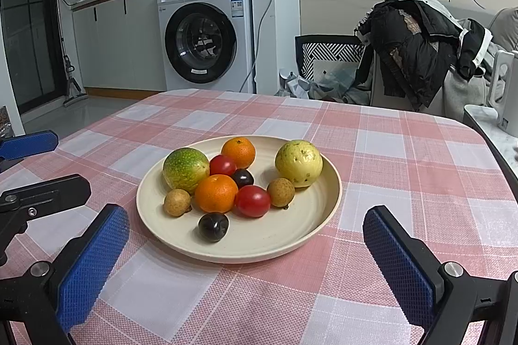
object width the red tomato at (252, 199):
3 centimetres
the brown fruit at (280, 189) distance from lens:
26 centimetres
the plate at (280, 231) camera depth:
24 centimetres
